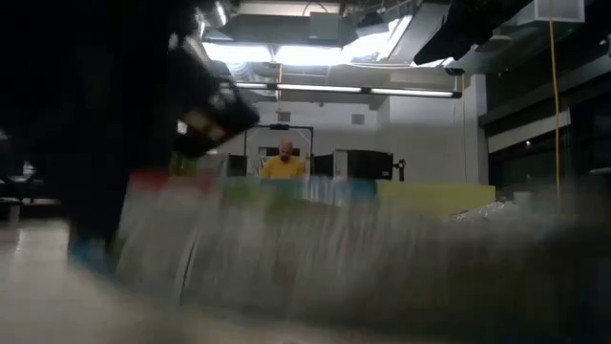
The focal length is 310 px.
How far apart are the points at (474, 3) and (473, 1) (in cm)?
1.0
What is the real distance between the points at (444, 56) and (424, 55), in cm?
3.4
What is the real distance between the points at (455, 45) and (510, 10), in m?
0.079
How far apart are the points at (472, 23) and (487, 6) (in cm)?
2.2
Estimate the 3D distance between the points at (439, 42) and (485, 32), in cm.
7.1
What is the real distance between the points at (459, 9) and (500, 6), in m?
0.061
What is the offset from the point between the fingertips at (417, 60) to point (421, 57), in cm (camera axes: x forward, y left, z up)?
-0.9, -0.2, 0.1
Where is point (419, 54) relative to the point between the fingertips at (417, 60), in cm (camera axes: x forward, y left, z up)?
-0.9, 0.1, 0.5
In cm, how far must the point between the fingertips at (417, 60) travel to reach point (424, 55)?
1.2
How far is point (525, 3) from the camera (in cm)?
38.9
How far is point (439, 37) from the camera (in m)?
0.413
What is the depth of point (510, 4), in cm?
32.9
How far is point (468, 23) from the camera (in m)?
0.390
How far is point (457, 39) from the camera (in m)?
0.406
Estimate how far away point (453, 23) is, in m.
0.406
